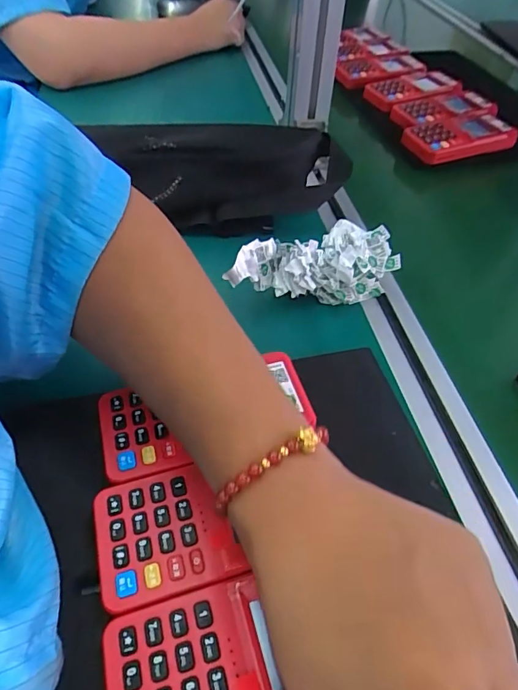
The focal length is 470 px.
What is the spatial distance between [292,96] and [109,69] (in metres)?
0.34

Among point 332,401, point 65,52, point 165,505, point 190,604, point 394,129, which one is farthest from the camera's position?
point 65,52

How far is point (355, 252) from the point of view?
36.1 centimetres

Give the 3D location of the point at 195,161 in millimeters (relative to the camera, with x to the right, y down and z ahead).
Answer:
(-55, -158, 403)

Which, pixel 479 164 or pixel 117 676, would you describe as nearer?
pixel 117 676

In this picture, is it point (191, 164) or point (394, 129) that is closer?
point (191, 164)

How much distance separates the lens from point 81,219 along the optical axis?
8.60 inches

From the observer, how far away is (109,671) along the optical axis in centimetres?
19.5

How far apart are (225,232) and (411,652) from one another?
357mm

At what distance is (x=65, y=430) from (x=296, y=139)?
32.6 centimetres

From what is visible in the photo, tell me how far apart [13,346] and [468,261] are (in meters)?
0.80

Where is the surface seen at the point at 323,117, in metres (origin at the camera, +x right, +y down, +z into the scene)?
(0.070, -0.246, 0.505)

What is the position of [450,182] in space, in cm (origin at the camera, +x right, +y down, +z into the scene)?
(23.2, -19.7, 56.7)

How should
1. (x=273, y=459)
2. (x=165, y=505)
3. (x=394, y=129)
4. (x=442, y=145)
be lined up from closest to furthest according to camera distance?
(x=273, y=459), (x=165, y=505), (x=442, y=145), (x=394, y=129)

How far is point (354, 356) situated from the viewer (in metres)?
0.34

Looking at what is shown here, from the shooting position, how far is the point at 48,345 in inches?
9.68

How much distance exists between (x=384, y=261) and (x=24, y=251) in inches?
10.40

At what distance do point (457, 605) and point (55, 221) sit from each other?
0.22 m

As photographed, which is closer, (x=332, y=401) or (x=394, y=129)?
(x=332, y=401)

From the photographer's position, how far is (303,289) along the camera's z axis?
1.188 ft

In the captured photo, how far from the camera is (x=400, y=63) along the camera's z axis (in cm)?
65.0

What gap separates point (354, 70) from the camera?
2.080 feet

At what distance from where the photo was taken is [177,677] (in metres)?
0.19
